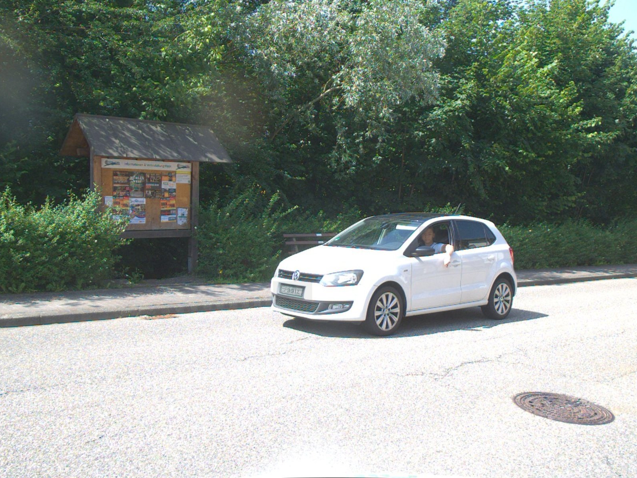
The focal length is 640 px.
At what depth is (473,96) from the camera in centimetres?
1678

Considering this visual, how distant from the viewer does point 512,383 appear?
584cm

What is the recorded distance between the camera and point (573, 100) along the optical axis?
68.1ft

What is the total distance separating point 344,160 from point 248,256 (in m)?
4.74

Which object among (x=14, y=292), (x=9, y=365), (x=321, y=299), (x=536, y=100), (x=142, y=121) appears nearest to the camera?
(x=9, y=365)

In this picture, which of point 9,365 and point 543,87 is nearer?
point 9,365

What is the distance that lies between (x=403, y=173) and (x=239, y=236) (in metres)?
7.90

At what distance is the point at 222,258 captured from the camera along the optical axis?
457 inches

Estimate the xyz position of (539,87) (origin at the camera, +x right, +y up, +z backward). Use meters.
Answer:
(5.80, 3.79, -16.71)

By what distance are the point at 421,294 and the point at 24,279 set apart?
5.41 metres

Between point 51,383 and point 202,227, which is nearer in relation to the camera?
point 51,383

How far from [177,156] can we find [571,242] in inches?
493

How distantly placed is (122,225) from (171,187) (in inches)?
85.1

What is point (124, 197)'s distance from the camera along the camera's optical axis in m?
11.2

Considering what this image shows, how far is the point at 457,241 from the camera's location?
10.2 meters

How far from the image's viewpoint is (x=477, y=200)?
1961 cm

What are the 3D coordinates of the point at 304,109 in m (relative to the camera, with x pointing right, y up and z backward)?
(-0.35, 3.06, -15.92)

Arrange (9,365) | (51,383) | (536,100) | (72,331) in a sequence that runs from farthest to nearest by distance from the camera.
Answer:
(536,100) > (72,331) > (9,365) > (51,383)

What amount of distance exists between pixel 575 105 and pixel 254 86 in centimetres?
978

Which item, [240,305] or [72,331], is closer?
[72,331]

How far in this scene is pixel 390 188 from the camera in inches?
854

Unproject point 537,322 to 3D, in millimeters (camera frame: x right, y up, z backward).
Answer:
(3049, -1114, -8885)

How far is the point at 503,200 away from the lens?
65.8 feet
